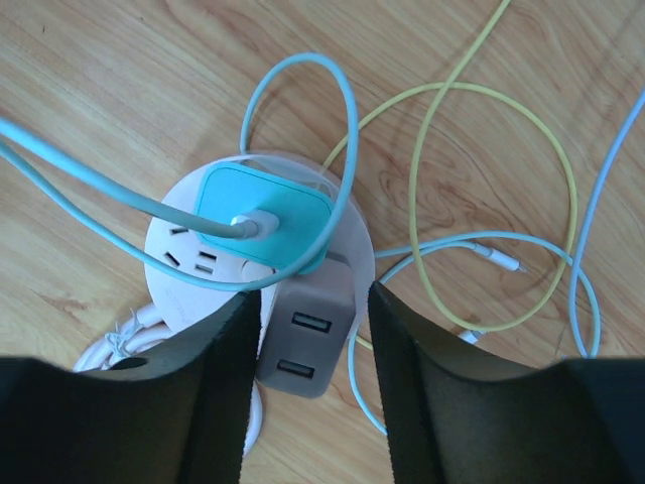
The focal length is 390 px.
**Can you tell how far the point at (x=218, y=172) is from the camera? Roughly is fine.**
Approximately 0.11 meters.

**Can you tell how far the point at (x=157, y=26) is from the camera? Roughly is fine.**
Approximately 0.17 meters.

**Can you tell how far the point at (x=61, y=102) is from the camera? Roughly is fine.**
Approximately 0.17 meters.

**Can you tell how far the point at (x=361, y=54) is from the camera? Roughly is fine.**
Approximately 0.17 meters.

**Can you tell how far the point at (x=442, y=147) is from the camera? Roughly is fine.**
Approximately 0.19 meters.

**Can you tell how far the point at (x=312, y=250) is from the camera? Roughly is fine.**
Approximately 0.11 meters.

